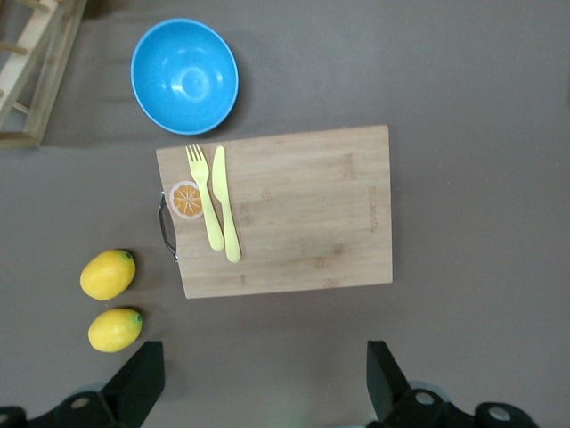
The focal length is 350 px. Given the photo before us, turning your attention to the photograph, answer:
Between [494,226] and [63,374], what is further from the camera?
[63,374]

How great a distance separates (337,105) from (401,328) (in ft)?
1.204

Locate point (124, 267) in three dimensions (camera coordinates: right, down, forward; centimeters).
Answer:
(-24.4, 7.5, 51.2)

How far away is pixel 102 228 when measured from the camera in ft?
1.753

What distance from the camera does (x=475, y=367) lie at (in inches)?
22.83

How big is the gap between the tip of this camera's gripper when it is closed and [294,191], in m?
0.347

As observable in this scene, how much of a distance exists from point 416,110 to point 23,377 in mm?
796

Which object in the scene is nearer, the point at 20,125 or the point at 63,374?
the point at 20,125

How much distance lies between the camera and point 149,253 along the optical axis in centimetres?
54.3

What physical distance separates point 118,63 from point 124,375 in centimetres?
47.3

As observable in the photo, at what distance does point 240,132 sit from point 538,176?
433 mm

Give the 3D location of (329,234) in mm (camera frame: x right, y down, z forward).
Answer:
(62, 24, 511)

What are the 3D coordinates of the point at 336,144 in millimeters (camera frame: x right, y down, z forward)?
(67, -101, 477)

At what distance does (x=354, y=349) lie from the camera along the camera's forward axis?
0.577 meters

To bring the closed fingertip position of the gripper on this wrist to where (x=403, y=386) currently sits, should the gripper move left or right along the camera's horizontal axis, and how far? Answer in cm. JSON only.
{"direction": "right", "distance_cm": 4.9}

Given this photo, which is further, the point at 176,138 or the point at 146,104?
the point at 176,138

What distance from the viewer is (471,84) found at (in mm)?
462

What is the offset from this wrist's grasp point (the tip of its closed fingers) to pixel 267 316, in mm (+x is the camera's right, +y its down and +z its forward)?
(-23, 99, 401)

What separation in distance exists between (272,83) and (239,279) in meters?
0.292

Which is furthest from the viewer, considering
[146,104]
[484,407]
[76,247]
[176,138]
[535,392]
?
[535,392]

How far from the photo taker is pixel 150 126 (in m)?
0.491

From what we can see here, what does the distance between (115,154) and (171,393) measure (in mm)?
426

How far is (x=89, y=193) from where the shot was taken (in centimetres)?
52.0

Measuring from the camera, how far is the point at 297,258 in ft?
1.714

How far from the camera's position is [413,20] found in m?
0.444

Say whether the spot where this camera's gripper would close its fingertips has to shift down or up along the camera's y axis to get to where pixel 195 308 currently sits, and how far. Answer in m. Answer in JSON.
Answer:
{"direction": "down", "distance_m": 0.086}

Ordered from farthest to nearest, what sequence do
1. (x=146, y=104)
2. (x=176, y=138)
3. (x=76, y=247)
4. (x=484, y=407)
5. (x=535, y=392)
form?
(x=535, y=392), (x=76, y=247), (x=176, y=138), (x=146, y=104), (x=484, y=407)
